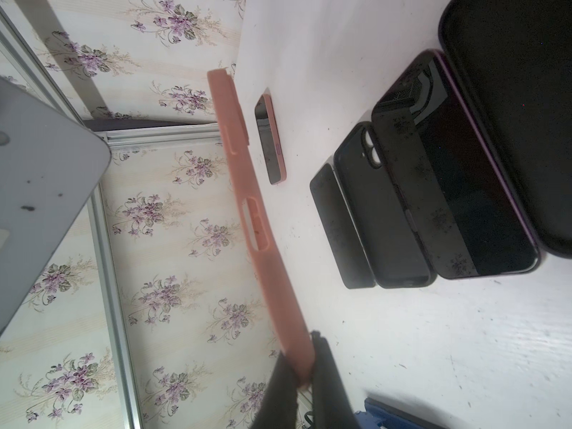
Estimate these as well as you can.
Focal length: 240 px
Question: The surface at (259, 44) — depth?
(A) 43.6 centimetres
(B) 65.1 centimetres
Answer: A

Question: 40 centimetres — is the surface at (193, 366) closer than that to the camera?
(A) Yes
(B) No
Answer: B

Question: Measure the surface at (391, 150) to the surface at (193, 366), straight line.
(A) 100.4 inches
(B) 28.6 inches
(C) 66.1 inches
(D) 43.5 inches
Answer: B

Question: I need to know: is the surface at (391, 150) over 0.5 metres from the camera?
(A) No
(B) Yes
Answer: A

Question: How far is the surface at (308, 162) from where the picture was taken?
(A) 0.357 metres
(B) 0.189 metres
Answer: A

